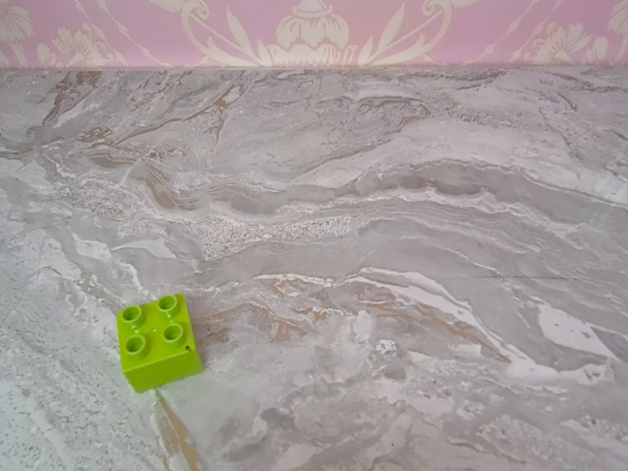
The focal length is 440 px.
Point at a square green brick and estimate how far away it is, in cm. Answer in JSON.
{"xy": [152, 326], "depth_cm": 20.0}
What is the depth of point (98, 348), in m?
0.218
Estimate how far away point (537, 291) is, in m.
0.231
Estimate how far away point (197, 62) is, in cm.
40.6
